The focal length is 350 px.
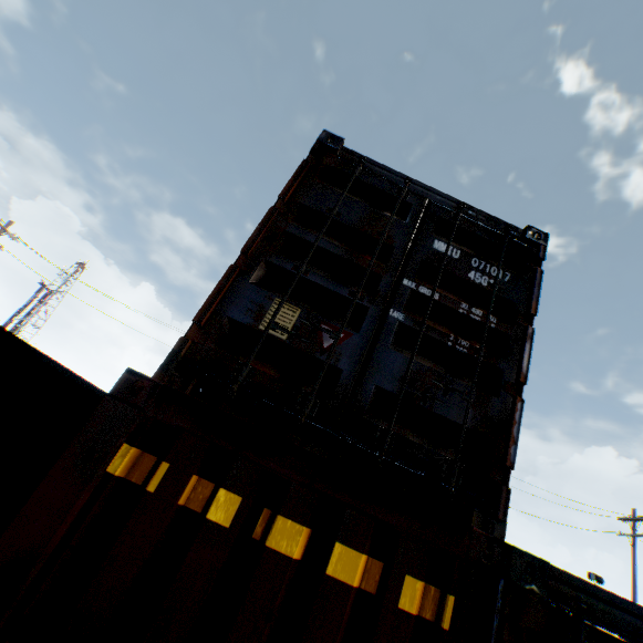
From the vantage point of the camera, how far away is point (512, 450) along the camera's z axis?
2.59 metres

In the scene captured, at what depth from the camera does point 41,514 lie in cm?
186

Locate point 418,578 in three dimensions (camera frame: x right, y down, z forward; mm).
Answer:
(561, 1472, 2006)

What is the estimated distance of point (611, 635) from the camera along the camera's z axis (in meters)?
2.07

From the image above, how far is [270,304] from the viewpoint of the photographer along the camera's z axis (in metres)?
2.85

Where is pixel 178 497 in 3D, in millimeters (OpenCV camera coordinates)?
(-794, 976, 1996)

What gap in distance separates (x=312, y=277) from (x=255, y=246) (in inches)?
21.8

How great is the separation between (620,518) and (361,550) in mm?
26842

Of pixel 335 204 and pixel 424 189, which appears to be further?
pixel 424 189

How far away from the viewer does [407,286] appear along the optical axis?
3.14 m

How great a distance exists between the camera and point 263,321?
2776 millimetres

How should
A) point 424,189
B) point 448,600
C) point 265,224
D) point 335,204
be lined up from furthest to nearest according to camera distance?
point 424,189, point 335,204, point 265,224, point 448,600

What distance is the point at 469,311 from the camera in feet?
10.3

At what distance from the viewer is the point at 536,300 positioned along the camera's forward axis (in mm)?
3237

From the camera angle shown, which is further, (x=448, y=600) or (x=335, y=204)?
(x=335, y=204)

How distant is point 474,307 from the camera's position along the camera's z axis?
317cm

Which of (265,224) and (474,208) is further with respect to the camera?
(474,208)

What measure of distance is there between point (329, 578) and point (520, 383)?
2.06 m

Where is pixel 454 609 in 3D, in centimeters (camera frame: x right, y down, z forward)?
(75, 163, 197)

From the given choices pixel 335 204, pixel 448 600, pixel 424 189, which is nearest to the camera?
pixel 448 600

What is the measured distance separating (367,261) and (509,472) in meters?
2.01

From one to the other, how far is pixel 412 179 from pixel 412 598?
3484mm

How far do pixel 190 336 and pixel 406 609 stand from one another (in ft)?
7.07
